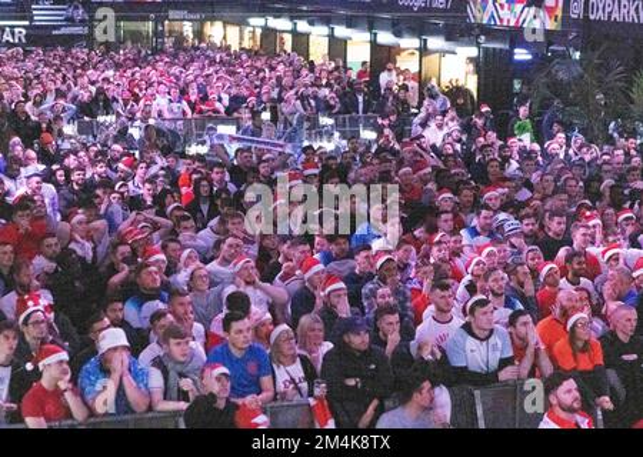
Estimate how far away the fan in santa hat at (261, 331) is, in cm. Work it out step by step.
Opposite edges: (269, 313), (262, 346)
Actual span ≈ 20.7 cm
Span in pixels = sqrt((269 - 262)^2 + (346 - 313)^2) = 34 px
Focal length ≈ 1580 px
Distance from the camera = focal length * actual span / span in pixels = 1580 * 20.7 / 34 = 961.9 cm
